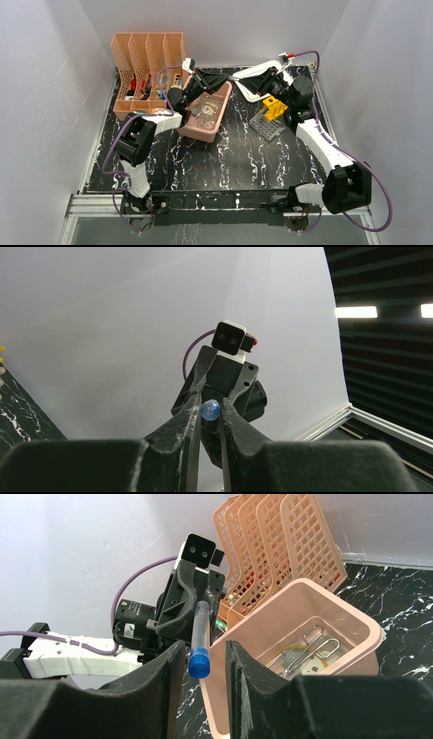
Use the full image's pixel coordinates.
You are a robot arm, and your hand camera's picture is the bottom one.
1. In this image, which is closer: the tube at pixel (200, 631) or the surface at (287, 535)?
The nearer one is the tube at pixel (200, 631).
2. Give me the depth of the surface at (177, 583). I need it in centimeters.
Depth: 25.9 centimeters.
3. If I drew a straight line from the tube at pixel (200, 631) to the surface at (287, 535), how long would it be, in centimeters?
37.6 centimeters
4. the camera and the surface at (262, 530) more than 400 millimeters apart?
yes
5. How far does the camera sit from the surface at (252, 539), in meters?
Roughly 0.609 meters.
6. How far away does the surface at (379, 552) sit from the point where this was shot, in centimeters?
Somewhere near 52.8 centimeters.
